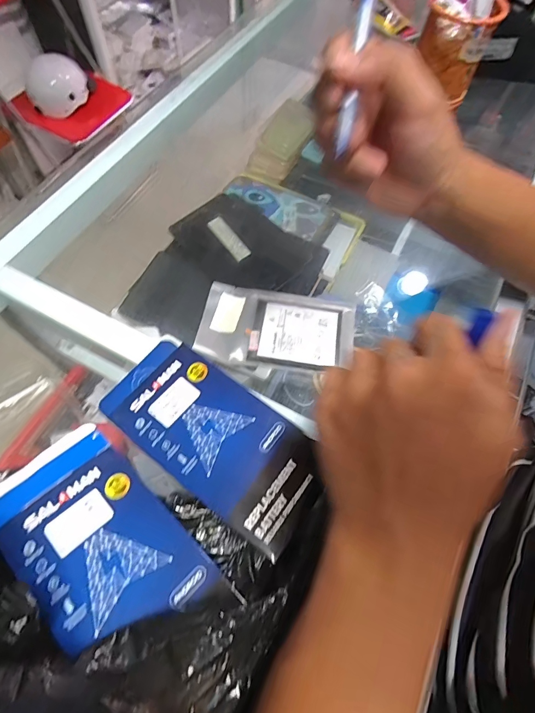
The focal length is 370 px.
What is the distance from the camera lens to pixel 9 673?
0.543 feet

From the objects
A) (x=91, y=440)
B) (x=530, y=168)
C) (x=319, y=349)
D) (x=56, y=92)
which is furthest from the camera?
(x=530, y=168)

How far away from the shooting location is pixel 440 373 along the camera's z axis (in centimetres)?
15.5

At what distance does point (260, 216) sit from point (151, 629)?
559 millimetres

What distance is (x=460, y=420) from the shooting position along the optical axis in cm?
15.4

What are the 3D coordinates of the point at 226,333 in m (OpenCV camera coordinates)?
(-0.037, -0.020, 0.334)

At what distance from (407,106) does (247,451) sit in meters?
0.244

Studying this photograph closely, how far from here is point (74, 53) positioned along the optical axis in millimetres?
1325

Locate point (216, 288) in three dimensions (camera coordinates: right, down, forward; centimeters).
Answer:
(-4.8, -6.5, 35.5)

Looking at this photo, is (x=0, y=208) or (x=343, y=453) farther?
(x=0, y=208)

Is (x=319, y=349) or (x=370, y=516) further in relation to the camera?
(x=319, y=349)

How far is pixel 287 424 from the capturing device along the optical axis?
11.36 inches

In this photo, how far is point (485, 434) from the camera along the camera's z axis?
158 millimetres

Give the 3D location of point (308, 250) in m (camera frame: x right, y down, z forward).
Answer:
(0.067, -0.175, 0.616)

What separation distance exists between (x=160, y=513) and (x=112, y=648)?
73 millimetres

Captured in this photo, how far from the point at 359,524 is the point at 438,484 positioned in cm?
3.8

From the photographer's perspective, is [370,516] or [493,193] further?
[493,193]

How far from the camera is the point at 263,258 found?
0.607m

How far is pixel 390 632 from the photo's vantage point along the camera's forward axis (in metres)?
0.145

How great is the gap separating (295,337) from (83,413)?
0.370 meters

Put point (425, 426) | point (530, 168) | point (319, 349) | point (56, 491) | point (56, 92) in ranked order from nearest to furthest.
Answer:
point (425, 426) < point (56, 491) < point (319, 349) < point (56, 92) < point (530, 168)

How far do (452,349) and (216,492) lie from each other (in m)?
0.182

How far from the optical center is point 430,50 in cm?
43.4
